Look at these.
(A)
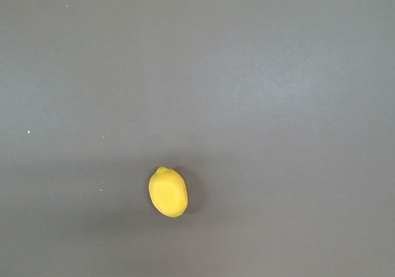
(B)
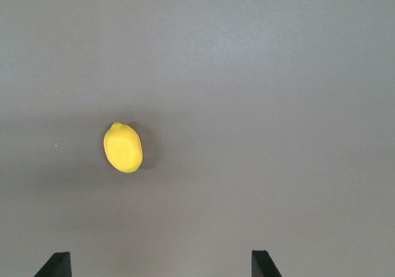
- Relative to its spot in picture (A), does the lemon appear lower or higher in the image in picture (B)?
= higher
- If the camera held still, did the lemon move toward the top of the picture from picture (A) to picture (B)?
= yes
